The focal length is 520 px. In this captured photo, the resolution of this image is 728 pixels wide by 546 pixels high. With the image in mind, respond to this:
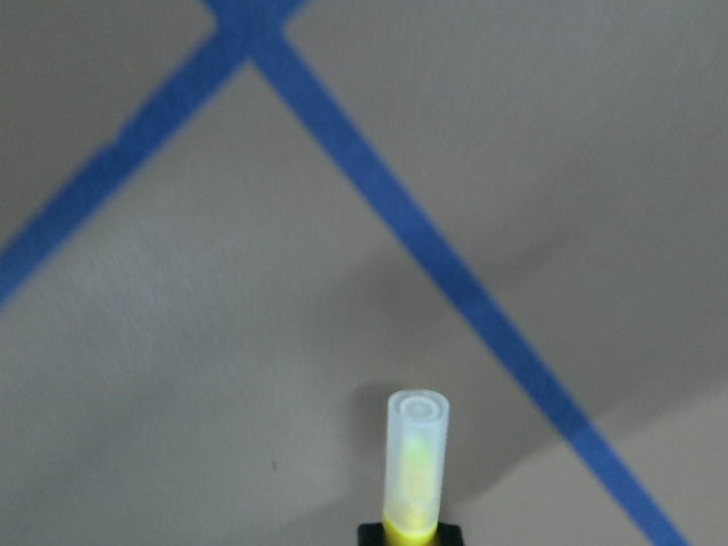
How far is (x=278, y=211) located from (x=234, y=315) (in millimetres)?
34

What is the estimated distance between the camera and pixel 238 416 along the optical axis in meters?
0.16

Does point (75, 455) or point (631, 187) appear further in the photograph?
point (75, 455)

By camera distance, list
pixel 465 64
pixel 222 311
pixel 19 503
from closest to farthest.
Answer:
pixel 465 64
pixel 222 311
pixel 19 503

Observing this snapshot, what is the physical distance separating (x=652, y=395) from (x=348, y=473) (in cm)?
9.8

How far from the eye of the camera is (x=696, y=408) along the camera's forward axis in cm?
16.4

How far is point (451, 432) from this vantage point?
0.17 m

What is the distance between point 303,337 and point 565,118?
0.09 meters

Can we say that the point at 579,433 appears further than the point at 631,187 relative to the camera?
Yes

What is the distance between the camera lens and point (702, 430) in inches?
6.57

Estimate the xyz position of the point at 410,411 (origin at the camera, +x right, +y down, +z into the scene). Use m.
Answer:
(0.012, 0.037, 0.138)

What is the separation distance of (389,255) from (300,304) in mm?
29

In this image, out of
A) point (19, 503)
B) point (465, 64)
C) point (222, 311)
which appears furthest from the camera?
point (19, 503)

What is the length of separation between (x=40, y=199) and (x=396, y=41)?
0.10m

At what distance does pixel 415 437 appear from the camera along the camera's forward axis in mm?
136

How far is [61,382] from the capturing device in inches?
6.14

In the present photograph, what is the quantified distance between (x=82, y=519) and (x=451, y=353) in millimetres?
133

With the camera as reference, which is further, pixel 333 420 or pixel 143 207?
pixel 333 420

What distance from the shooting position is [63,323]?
0.492 ft

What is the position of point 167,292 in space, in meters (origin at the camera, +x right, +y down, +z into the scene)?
(-0.055, 0.006, 0.148)

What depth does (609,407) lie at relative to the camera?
0.536ft

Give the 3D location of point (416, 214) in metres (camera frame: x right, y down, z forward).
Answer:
(0.014, -0.015, 0.142)

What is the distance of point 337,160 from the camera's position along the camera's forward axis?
0.448ft
